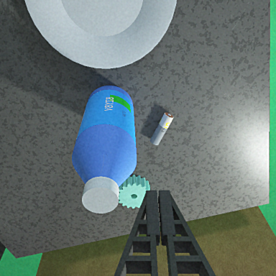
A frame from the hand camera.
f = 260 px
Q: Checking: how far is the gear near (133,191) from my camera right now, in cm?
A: 42.0 centimeters.
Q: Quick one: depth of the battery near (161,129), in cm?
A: 36.8 centimeters.
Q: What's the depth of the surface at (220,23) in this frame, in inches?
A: 12.2 inches.
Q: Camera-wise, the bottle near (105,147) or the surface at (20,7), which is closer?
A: The bottle near (105,147).
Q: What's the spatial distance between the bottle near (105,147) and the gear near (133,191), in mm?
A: 205 millimeters.
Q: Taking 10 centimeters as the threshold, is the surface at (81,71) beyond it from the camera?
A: Yes.
